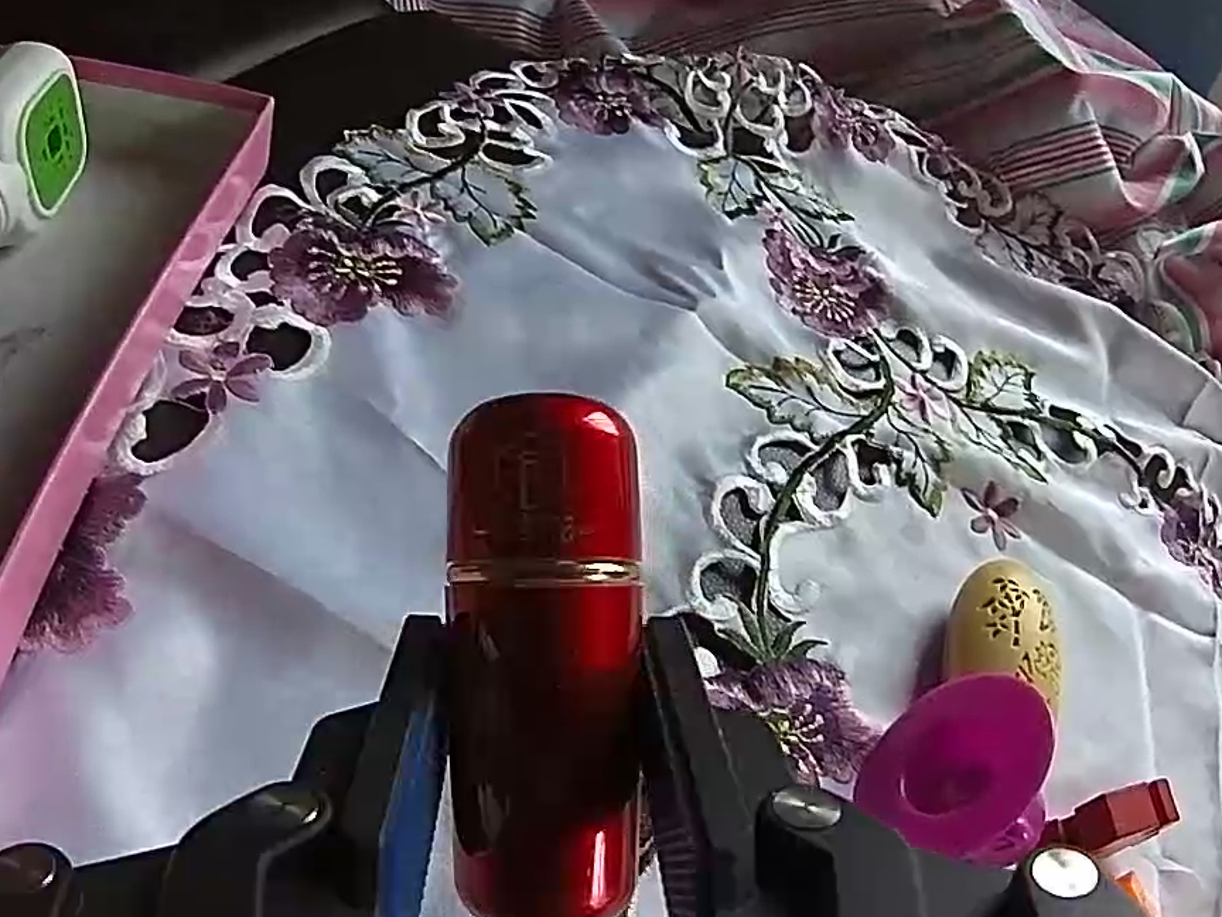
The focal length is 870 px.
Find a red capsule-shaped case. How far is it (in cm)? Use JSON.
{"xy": [548, 640], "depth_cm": 10.4}
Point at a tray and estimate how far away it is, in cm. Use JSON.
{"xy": [53, 541], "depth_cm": 15.8}
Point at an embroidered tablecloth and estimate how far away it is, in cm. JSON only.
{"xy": [307, 555], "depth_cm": 19.6}
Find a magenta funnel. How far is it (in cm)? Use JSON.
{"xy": [958, 760], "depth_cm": 19.0}
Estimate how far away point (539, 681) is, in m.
0.104
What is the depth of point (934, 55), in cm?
49.6
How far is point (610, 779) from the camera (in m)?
0.106
